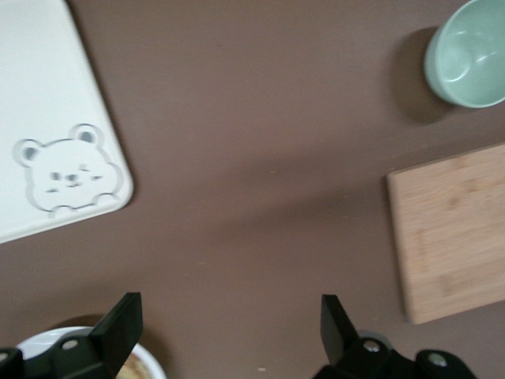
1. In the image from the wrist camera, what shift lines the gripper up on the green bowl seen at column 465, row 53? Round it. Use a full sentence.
The offset is 11 inches to the right and 8 inches up.
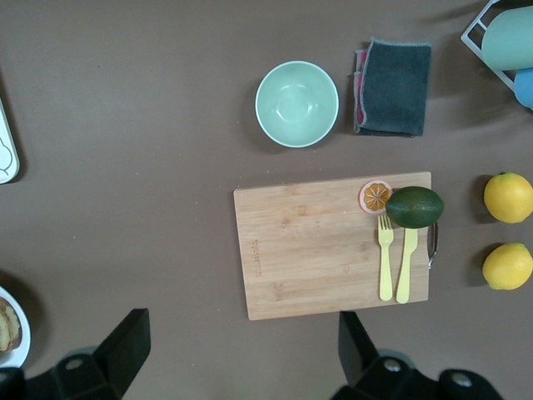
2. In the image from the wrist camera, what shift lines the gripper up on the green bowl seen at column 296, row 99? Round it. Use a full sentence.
The offset is 2 inches to the right and 7 inches up.
